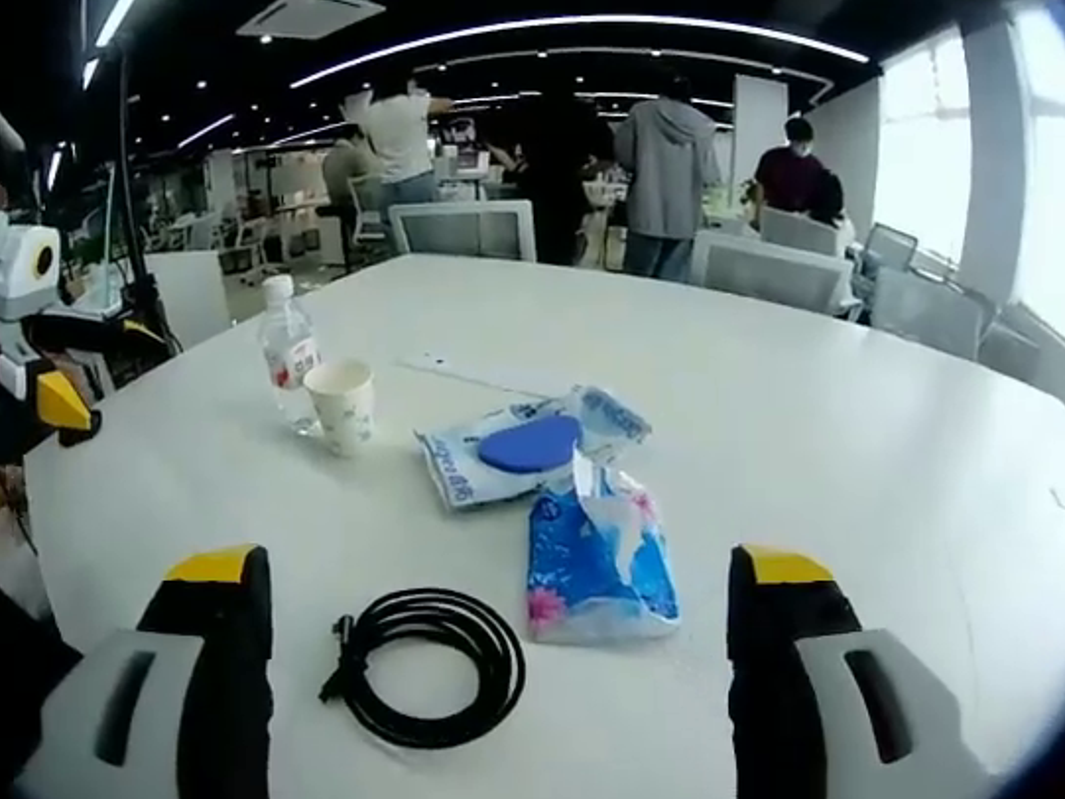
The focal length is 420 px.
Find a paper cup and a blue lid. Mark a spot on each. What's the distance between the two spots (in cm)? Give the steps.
Paper cup: pixel (339, 384), depth ≈ 41.7 cm
Blue lid: pixel (540, 443), depth ≈ 40.6 cm
Gap in the image plane ≈ 21.4 cm
Depth gap = 41.7 − 40.6 = 1.1 cm
Total distance = √(gap in the image plane² + depth gap²) = √(21.4² + 1.1²) = 21.4 cm
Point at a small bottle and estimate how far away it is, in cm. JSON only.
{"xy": [286, 335], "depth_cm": 40.0}
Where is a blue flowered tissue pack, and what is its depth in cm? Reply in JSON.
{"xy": [601, 581], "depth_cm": 23.7}
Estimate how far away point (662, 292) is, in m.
0.890
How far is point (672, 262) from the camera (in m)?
1.901
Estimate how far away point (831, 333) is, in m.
0.690
